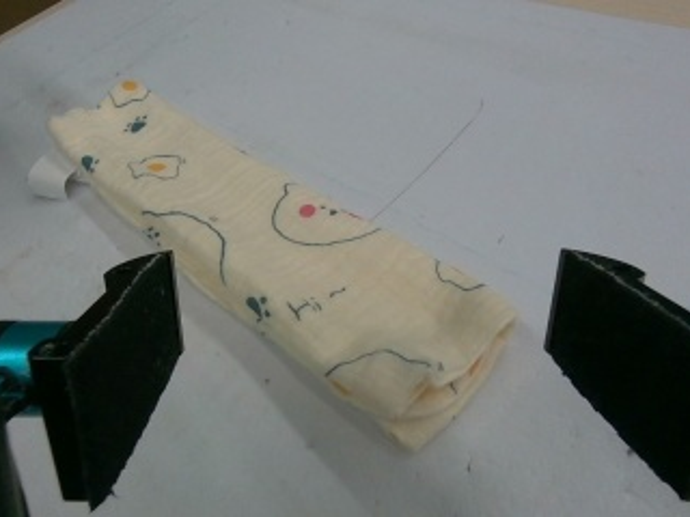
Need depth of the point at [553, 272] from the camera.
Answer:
about 20.0 cm
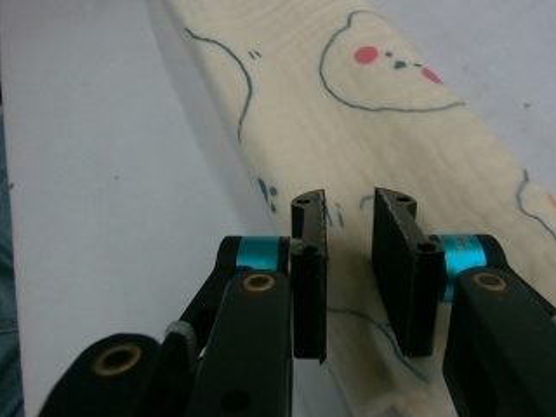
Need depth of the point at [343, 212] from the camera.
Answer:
about 11.1 cm
